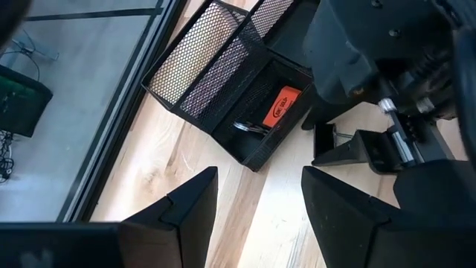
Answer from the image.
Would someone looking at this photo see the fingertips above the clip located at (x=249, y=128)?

no

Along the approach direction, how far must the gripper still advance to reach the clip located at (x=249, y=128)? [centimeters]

14.4

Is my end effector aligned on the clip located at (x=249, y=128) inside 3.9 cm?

yes

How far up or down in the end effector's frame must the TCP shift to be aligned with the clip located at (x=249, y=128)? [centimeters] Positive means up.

-2.3

